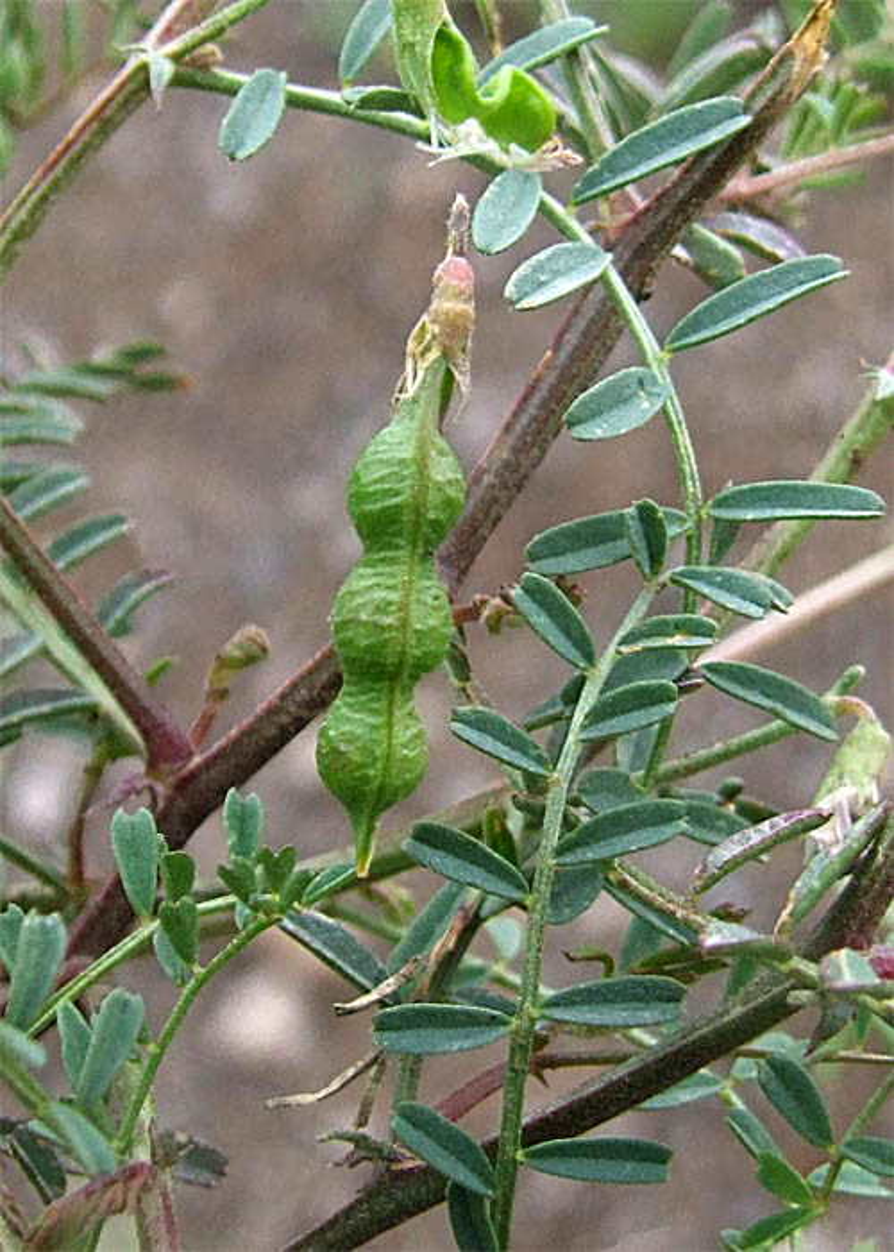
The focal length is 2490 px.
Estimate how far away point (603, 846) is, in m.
0.16
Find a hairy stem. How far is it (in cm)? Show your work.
Pixel: (537, 938)
Edges: (499, 1243), (649, 589)
Size in the image = √((649 − 499)² + (1243 − 589)²) = 671 px
True size ≈ 4.1 cm
Distance = focal length × true size / size in the image = 2490 × 4.1 / 671 = 15.2 cm
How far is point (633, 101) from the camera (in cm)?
21.3
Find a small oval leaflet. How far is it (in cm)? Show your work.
Pixel: (753, 299)
Edges: (666, 342), (837, 258)
Size in the image = √((837 − 666)² + (342 − 258)²) = 191 px
True size ≈ 1.3 cm
Distance = focal length × true size / size in the image = 2490 × 1.3 / 191 = 16.9 cm
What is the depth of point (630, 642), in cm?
16.8
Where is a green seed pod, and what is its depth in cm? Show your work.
Pixel: (397, 582)
Edges: (360, 871), (451, 238)
Size in the image = √((451 − 360)² + (871 − 238)²) = 640 px
True size ≈ 4.2 cm
Distance = focal length × true size / size in the image = 2490 × 4.2 / 640 = 16.3 cm
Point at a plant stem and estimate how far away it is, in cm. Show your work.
Pixel: (177, 1022)
Edges: (118, 1149), (256, 918)
Size in the image = √((256 − 118)² + (1149 − 918)²) = 269 px
True size ≈ 1.7 cm
Distance = focal length × true size / size in the image = 2490 × 1.7 / 269 = 15.7 cm
